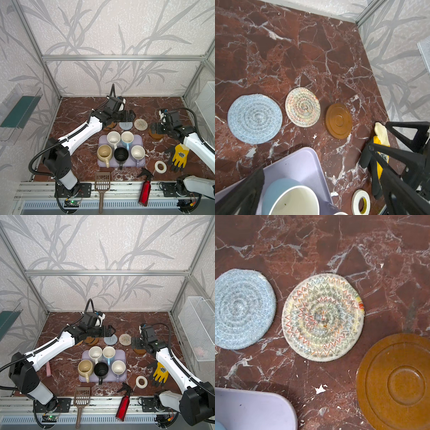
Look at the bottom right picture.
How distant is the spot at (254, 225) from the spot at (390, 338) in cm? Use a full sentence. The segment joining the spot at (390, 338) and the spot at (254, 225) has a length of 25.6 centimeters.
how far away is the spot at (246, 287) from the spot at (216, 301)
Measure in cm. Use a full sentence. The spot at (216, 301) and the spot at (246, 287) are 4.6 centimeters apart.
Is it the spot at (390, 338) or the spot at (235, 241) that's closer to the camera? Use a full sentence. Of the spot at (390, 338) and the spot at (235, 241), the camera is closer to the spot at (390, 338).
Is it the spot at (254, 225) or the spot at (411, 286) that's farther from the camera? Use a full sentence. In terms of distance to the camera, between the spot at (254, 225) and the spot at (411, 286) the larger belongs to the spot at (254, 225).
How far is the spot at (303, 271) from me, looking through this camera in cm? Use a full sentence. The spot at (303, 271) has a depth from the camera of 30.7 centimeters.
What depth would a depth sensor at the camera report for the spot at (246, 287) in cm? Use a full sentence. From the lens, the spot at (246, 287) is about 31.6 centimeters away.
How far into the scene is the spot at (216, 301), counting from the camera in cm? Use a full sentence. From where the picture was taken, the spot at (216, 301) is about 32.4 centimeters away.
